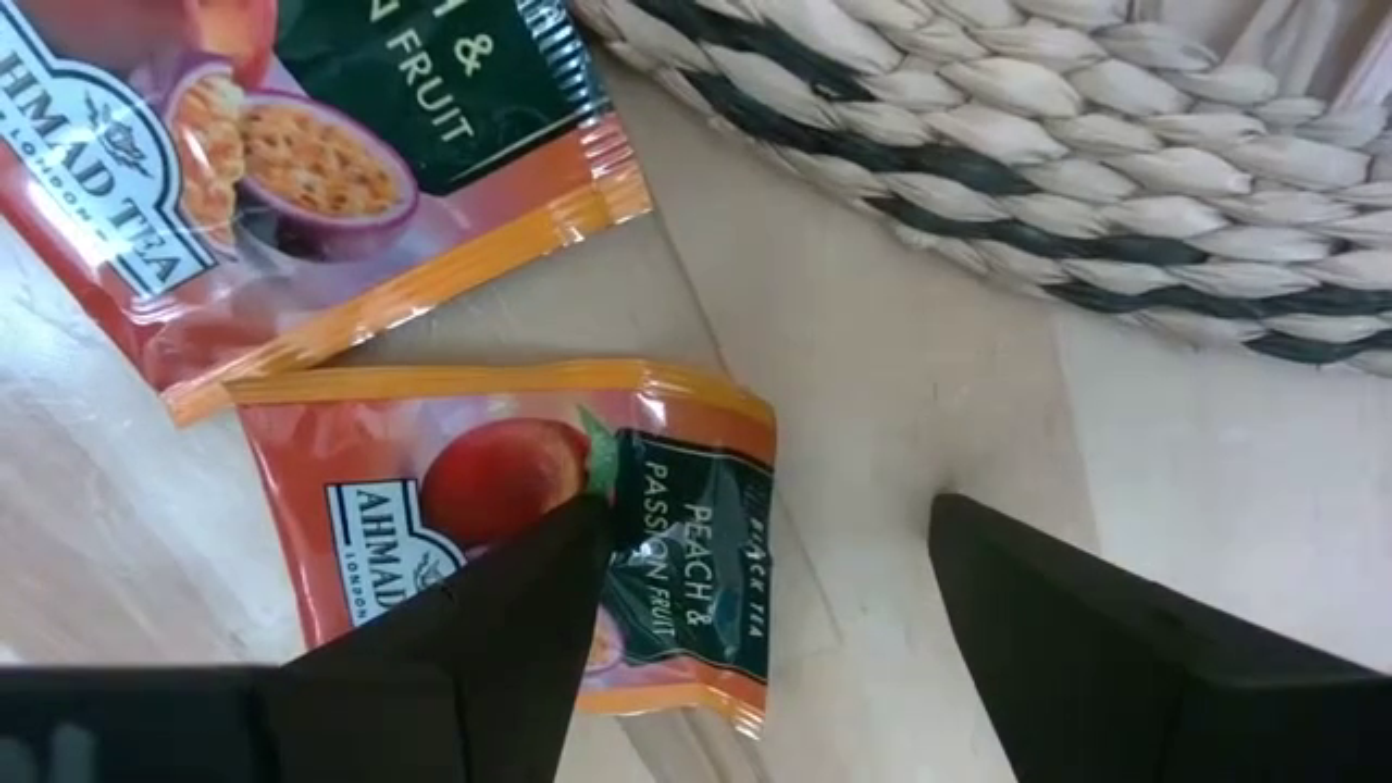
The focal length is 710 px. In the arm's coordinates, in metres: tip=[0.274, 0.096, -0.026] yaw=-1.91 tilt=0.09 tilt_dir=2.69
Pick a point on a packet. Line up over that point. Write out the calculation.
Packet: pixel (292, 164)
Going straight down, the gripper lands at: (766, 515)
Gap right in the image ≈ -0.055 m
Gap up in the image ≈ 0.054 m
Image right, in the arm's axes = (cos(yaw), sin(yaw)) = (cos(-1.91), sin(-1.91)) = (-0.333, -0.943)
Image up, in the arm's axes = (-sin(yaw), cos(yaw)) = (0.943, -0.333)
Move = gap right · image right + gap up · image up = -0.055 · (-0.333, -0.943) + 0.054 · (0.943, -0.333) = (0.069, 0.034) m
Goal = tip + move = (0.274, 0.096) + (0.069, 0.034) = (0.343, 0.130) m
Distance to move = √(0.069² + 0.034²) = 0.077 m
Lined up before the move (within 0.02 m)? 0.077 ≥ 0.02, so no
